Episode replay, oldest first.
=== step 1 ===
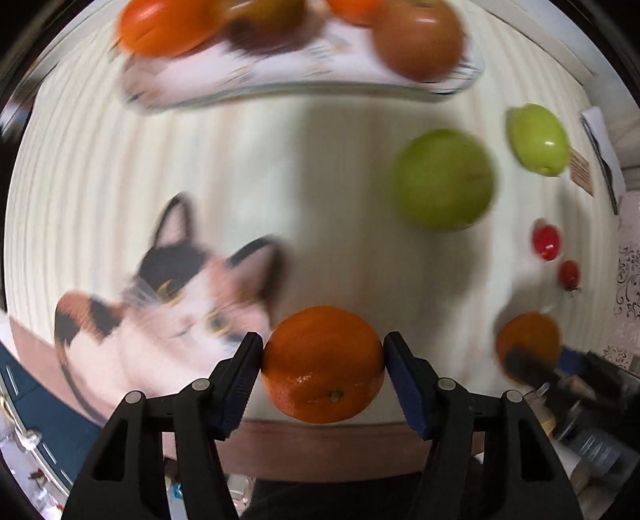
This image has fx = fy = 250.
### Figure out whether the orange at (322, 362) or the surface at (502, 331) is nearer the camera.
the orange at (322, 362)

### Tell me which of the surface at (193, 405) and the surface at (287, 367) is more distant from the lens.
the surface at (287, 367)

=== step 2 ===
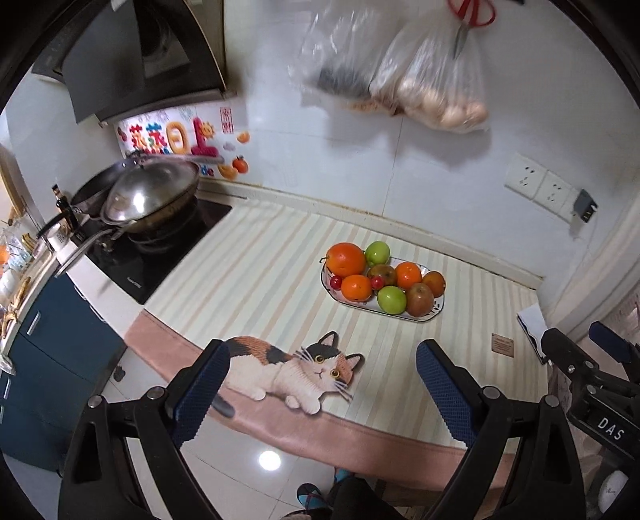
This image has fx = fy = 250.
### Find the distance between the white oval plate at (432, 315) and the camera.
0.459 m

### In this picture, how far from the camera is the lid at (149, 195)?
0.469 m

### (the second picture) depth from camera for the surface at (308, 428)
0.342 m

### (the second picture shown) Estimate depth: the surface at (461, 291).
0.537 m

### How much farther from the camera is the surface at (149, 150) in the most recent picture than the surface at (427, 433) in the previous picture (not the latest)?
0.682 m

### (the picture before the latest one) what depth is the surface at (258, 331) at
0.141 m

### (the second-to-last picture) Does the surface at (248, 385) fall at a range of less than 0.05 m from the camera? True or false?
false

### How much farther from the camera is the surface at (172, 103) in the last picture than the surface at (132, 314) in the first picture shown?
0.316 m

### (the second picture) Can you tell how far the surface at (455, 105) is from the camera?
0.297 m

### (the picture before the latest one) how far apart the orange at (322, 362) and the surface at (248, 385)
0.033 m

